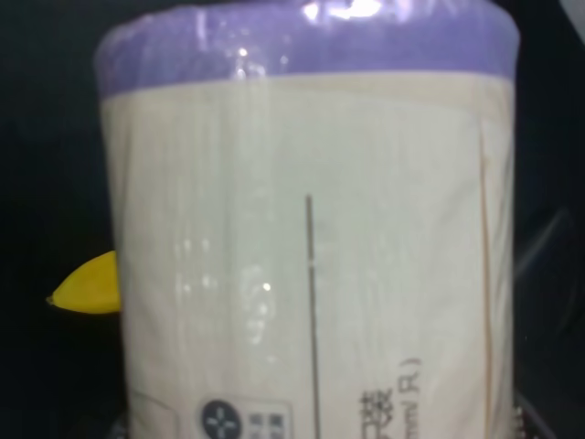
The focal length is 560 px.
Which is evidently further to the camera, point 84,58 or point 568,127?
point 568,127

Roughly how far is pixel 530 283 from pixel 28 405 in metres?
0.306

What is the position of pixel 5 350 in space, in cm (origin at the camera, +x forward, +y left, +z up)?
(30.2, 15.6, -7.0)

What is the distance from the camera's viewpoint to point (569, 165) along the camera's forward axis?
0.428m

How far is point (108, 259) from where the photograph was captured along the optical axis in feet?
0.998

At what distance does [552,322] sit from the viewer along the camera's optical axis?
0.370 m

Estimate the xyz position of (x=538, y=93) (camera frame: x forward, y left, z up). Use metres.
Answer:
(0.444, -0.193, 0.100)

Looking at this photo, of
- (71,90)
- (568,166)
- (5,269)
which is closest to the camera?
(5,269)

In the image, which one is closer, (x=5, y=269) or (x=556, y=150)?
(x=5, y=269)

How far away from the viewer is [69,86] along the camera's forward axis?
35.6cm

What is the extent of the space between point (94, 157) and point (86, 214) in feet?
0.121

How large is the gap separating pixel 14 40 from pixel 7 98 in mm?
41

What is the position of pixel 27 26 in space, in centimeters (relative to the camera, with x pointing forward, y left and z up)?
(36.0, 17.1, 12.5)

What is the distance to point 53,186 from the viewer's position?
33.5cm

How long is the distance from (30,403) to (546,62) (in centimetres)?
44.1

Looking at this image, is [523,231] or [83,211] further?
[523,231]

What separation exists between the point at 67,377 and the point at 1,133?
0.489ft

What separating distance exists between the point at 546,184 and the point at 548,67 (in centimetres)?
10.7

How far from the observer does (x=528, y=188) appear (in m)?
0.410

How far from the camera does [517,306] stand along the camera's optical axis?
360 millimetres

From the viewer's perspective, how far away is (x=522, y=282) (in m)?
0.361

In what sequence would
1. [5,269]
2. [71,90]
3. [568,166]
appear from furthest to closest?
[568,166]
[71,90]
[5,269]

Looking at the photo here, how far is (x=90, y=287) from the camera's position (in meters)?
0.298
